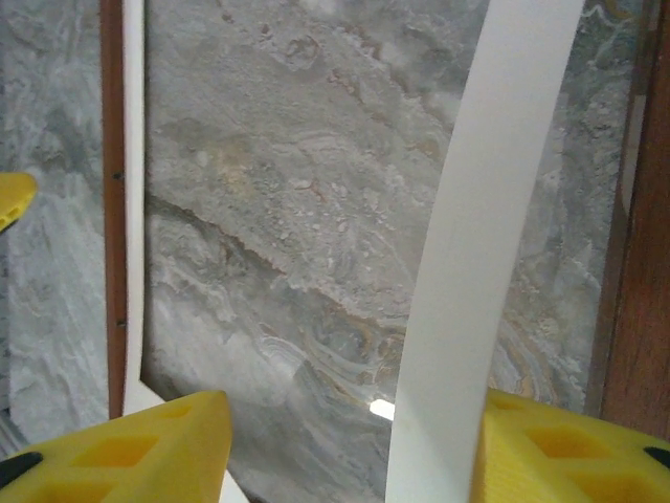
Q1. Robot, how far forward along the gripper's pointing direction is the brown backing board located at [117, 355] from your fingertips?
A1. approximately 18.2 centimeters

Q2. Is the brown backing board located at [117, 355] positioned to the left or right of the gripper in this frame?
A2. left

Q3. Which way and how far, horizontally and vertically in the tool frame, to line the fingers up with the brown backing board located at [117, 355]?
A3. 17.0 centimeters to the left and 13.5 centimeters down

